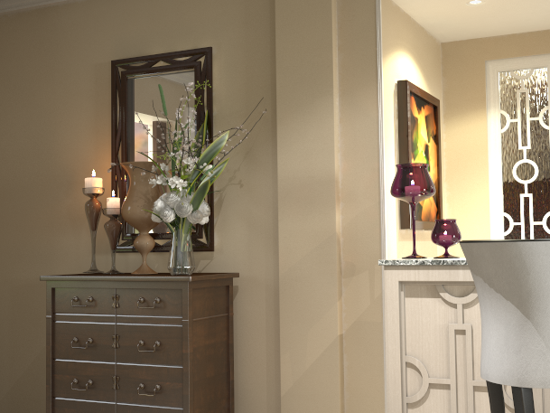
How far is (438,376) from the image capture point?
2946mm

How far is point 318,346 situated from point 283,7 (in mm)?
1553

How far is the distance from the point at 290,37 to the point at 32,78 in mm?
1602

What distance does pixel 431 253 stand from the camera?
416cm

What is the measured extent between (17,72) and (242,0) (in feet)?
4.73

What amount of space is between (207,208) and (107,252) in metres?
0.87

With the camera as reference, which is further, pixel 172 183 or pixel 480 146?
pixel 480 146

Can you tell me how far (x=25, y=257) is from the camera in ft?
14.4

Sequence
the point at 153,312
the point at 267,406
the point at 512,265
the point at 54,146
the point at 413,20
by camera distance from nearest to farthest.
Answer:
the point at 512,265 → the point at 153,312 → the point at 267,406 → the point at 413,20 → the point at 54,146

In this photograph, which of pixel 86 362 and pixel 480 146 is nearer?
pixel 86 362

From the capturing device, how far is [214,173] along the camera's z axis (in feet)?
11.8

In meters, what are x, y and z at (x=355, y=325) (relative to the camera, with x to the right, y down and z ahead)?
(0.36, 0.53, 3.53)

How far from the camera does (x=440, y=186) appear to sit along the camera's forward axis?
4164 millimetres

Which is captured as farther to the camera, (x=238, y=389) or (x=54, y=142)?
(x=54, y=142)

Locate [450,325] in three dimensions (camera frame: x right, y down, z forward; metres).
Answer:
(0.64, 0.44, 2.92)

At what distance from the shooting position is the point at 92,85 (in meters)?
4.24

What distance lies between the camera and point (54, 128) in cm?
434

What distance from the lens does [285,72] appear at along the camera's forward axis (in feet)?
12.0

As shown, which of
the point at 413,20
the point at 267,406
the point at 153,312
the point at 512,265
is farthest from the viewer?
the point at 413,20

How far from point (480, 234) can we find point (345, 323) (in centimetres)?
122

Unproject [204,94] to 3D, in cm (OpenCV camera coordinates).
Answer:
(-35, -55, 393)

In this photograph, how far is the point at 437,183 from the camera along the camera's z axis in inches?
164

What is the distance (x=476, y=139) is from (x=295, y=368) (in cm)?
170
